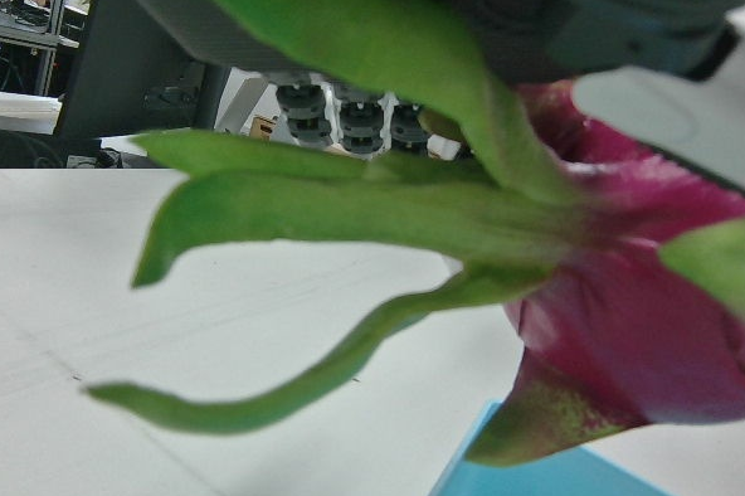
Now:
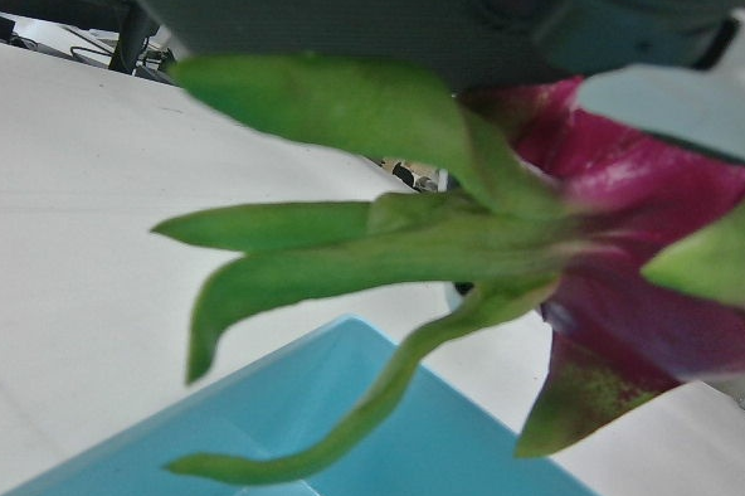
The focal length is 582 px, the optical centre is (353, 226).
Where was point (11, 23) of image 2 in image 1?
[99, 141]
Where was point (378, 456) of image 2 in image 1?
out of view
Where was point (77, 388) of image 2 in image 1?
[279, 490]
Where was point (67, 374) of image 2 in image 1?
[267, 479]
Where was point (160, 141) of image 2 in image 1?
hidden
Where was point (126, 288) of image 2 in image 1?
hidden
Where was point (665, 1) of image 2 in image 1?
on the gripper
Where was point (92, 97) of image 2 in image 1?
hidden
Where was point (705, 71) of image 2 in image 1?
on the gripper
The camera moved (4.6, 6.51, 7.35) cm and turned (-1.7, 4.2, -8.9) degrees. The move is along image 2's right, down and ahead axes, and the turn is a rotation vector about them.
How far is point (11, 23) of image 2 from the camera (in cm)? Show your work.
In image 1: (99, 141)
Lens distortion: small
Without the rotation = (99, 141) rotated by (1.7, -4.2, 8.9) degrees = (63, 77)
Disparity in y = 77 - 23 = 54 px
Pixels from centre = 77 - 226 = -149 px
Depth = (focal length * move down - pixels from centre * move ahead) / disparity = (582 * 6.51 - (-149) * 7.35) / 54 = (3788.82 - (-1095.15)) / 54 = 4883.97 / 54 = 90.4 cm
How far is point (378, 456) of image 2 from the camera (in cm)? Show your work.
In image 1: out of view, so can't triangulate
Estimated depth: about 31.6 cm
